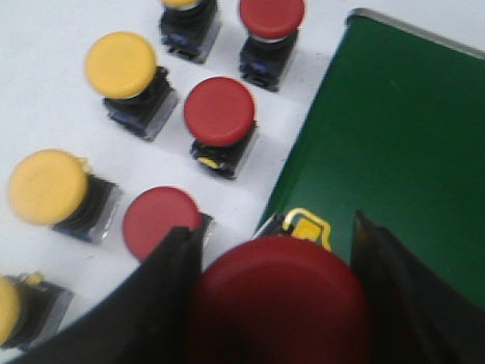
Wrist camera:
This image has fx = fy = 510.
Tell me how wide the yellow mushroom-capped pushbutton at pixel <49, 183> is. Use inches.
Roughly 1.5 inches.

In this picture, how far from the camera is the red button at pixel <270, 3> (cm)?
Roughly 28.9 centimetres.

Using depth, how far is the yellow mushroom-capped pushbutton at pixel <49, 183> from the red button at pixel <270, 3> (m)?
Roughly 0.152 metres.

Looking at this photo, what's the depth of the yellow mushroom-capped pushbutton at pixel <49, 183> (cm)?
Roughly 26.0 centimetres.

